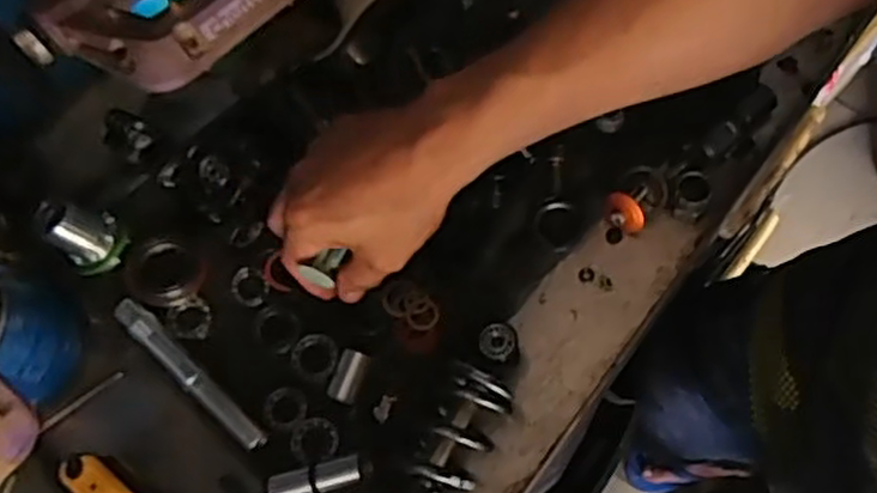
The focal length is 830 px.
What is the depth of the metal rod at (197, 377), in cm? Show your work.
Edge pixels: (118, 302), (259, 450)
Actual size ≈ 13.0 cm
Apparent size = √((259 − 118)² + (450 − 302)²) = 204 px
Depth = focal length × actual size / apparent size = 830 × 13.0 / 204 = 52.9 cm
